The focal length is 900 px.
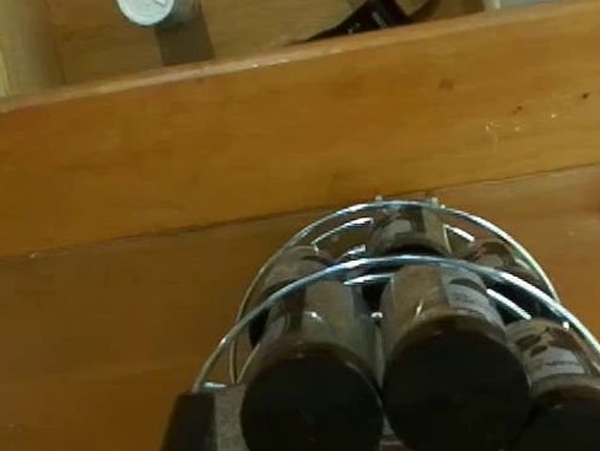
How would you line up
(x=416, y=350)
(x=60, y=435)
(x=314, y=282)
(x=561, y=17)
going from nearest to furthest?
(x=416, y=350)
(x=314, y=282)
(x=561, y=17)
(x=60, y=435)

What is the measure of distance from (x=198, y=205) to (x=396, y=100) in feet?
0.398

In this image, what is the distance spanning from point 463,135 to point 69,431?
288 mm

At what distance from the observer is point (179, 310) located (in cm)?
51.3

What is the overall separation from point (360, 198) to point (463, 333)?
24.1 centimetres

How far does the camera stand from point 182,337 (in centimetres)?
51.6

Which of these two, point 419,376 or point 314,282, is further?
point 314,282

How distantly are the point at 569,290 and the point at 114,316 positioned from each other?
257 mm

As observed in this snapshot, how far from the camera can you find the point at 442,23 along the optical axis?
18.76 inches

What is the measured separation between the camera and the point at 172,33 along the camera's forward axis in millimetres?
726

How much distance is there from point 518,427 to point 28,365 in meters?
0.351

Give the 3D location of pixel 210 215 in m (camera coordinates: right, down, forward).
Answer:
(-0.050, -0.005, 0.499)

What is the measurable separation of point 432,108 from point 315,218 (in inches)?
3.32

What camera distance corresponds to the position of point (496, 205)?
0.489m

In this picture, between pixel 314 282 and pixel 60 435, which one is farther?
pixel 60 435

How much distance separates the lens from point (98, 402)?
1.735 feet

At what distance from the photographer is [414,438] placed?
26.2 cm

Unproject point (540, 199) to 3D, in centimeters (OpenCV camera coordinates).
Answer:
(12.9, -1.3, 48.7)

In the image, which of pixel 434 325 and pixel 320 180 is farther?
pixel 320 180

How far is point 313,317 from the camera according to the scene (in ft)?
0.954

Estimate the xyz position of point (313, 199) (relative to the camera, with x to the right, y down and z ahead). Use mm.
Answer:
(7, -13, 494)

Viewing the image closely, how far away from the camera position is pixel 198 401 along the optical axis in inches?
5.95

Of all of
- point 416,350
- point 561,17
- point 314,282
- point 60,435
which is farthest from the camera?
point 60,435
